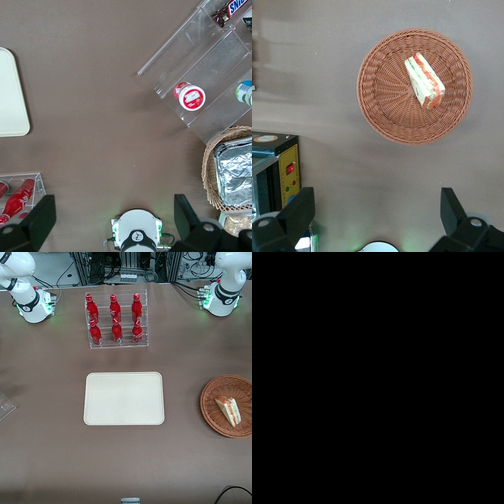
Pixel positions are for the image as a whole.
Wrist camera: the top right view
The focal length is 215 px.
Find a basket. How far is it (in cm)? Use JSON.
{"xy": [383, 105], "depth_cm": 60.9}
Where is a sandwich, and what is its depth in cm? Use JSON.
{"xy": [425, 88], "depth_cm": 48.5}
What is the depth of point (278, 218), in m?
0.112
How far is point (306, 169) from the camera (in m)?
0.680
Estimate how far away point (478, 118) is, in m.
0.602
